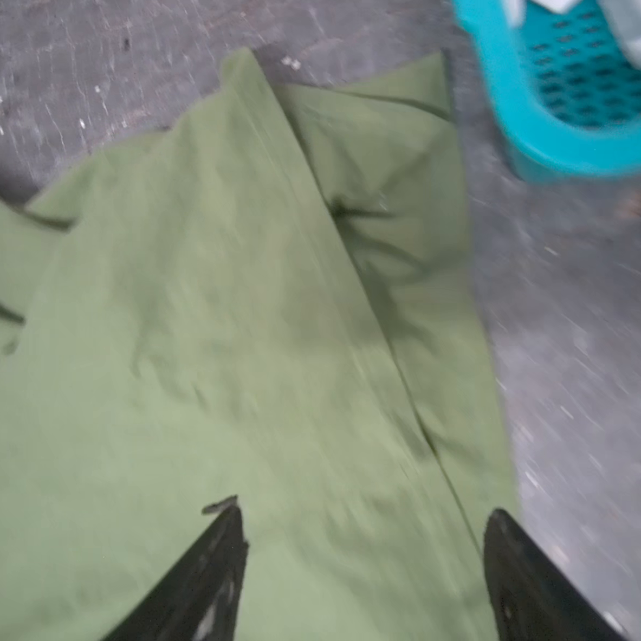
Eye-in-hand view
Relative to the green cloth @ column 245, row 344, the teal basket @ column 567, row 136 in camera depth is closer.
The horizontal direction the teal basket @ column 567, row 136 must move in the image to reach the green cloth @ column 245, row 344 is left.
Sliding the teal basket @ column 567, row 136 over to the green cloth @ column 245, row 344 would move it in the image in this vertical direction: down.
